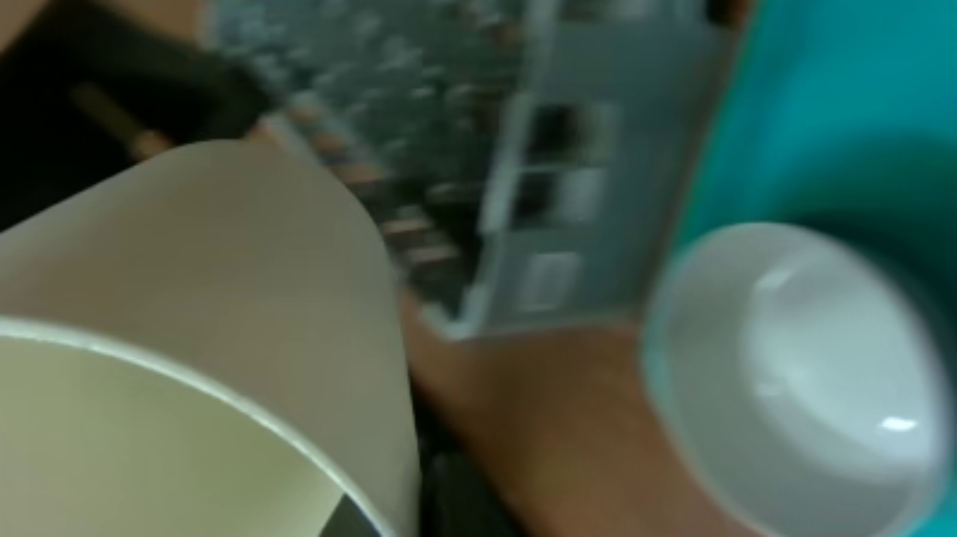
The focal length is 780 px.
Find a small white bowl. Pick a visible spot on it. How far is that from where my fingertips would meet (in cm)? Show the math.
Where the fingertips would meet: at (413, 496), depth ~ 9.5 cm
Small white bowl: at (797, 382), depth ~ 32.3 cm
Ahead = object depth - fingertip depth = 32.3 - 9.5 = 22.8 cm
Right of the fingertips ~ 16.0 cm
Down from the fingertips ~ 3.7 cm
Distance = sqrt(ahead**2 + right**2 + down**2) = sqrt(22.8**2 + 16.0**2 + 3.7**2) = 28.1 cm
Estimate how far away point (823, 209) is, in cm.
31.1
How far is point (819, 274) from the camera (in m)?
0.31
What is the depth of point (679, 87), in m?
0.34
